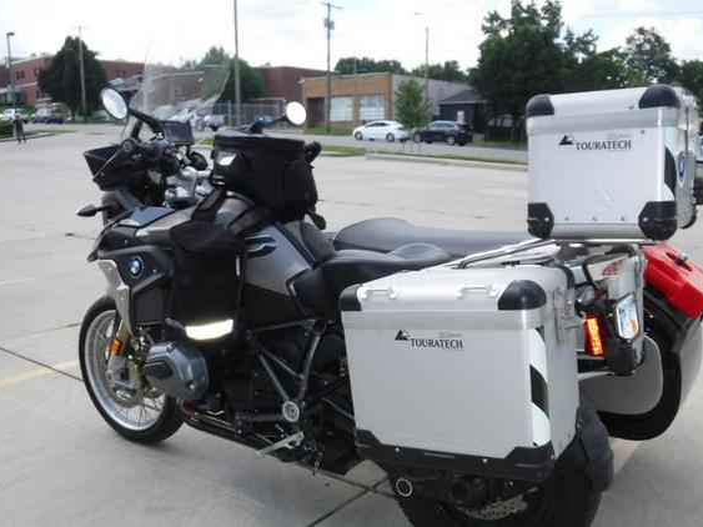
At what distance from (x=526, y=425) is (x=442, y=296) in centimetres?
45

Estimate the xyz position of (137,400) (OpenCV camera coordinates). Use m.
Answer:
(-1.13, 0.72, 4.04)

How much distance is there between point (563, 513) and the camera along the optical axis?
8.48ft

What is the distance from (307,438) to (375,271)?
79cm

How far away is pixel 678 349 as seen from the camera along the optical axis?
322 centimetres

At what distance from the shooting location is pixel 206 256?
3044mm

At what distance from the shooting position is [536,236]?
104 inches

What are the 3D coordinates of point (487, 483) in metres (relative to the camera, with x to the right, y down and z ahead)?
(0.46, 0.74, 2.52)

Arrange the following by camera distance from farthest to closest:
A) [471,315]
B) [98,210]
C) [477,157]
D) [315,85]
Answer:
[315,85]
[477,157]
[98,210]
[471,315]

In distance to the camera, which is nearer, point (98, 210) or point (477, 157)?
point (98, 210)

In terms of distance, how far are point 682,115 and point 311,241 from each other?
1.54m

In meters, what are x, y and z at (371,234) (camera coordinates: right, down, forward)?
(0.09, -0.14, 3.55)

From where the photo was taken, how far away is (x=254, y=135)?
328 centimetres

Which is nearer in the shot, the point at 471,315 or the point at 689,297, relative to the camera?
the point at 471,315

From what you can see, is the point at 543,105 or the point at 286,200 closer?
the point at 543,105

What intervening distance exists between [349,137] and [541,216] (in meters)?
45.6

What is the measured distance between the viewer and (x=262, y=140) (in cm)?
323

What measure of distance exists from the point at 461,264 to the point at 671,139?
799 mm

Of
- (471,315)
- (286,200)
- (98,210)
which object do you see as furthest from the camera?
(98,210)

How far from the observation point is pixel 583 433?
2472 mm

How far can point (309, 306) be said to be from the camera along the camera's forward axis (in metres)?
3.08

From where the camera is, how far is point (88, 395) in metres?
4.71

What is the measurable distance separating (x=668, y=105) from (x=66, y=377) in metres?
4.10
